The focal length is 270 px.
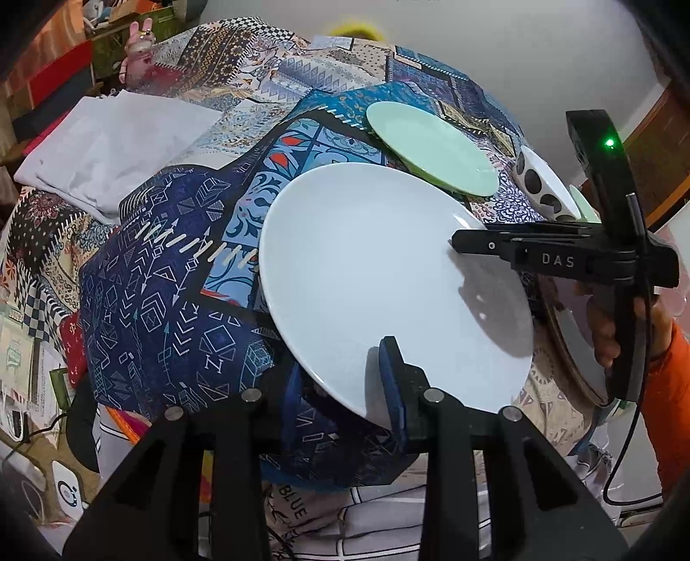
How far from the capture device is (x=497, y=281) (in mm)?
178

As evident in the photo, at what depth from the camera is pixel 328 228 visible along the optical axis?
0.484ft

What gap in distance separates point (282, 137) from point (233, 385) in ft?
0.612

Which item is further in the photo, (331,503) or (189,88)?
(189,88)

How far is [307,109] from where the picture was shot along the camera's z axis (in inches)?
9.52

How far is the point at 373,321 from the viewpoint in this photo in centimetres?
13.2

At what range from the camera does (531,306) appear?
175mm

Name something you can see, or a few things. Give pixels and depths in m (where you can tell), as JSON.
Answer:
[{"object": "orange sleeve", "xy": [673, 367]}, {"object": "brown-rimmed plate", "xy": [574, 341]}, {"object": "pale green plate", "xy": [431, 146], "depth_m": 0.274}, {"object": "patchwork-covered table", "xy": [164, 302], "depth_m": 0.114}, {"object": "large white plate", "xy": [388, 280], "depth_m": 0.152}]

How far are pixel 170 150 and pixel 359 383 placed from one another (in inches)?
16.78

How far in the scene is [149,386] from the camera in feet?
0.356

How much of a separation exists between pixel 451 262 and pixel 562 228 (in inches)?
4.15

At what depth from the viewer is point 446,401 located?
0.069 meters

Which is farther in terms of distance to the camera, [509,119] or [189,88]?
[509,119]

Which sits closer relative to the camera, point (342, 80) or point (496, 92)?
point (342, 80)

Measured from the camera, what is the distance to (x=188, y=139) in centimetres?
32.2

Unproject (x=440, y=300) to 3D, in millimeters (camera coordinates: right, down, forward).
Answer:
(59, 13, 158)

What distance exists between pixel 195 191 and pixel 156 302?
7.9 centimetres

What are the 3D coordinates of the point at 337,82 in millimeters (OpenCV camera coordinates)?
(-16, -380, 411)
